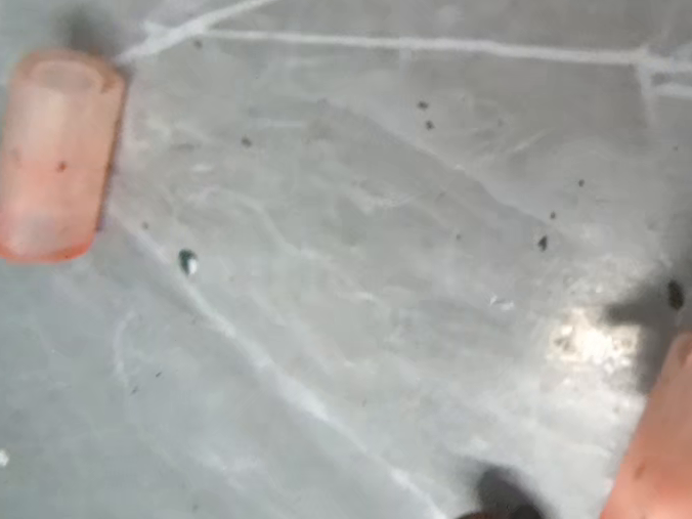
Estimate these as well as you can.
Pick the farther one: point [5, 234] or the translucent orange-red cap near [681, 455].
point [5, 234]
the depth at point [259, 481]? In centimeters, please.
17.1cm
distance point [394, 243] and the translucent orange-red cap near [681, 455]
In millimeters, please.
59mm
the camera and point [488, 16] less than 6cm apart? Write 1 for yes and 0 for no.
0
